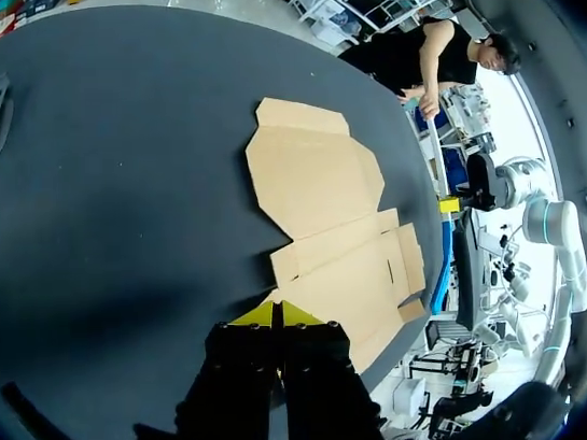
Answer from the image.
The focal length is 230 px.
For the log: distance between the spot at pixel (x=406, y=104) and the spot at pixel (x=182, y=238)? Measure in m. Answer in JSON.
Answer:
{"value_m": 3.924}
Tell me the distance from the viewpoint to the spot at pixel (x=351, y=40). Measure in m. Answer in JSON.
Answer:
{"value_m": 2.343}
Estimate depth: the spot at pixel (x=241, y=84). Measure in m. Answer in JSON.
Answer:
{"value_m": 0.249}
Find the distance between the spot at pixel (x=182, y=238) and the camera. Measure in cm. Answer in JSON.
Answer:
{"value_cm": 17.4}
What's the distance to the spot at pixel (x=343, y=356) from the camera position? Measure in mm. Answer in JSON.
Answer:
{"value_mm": 71}
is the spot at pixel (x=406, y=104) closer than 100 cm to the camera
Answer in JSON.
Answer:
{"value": false}
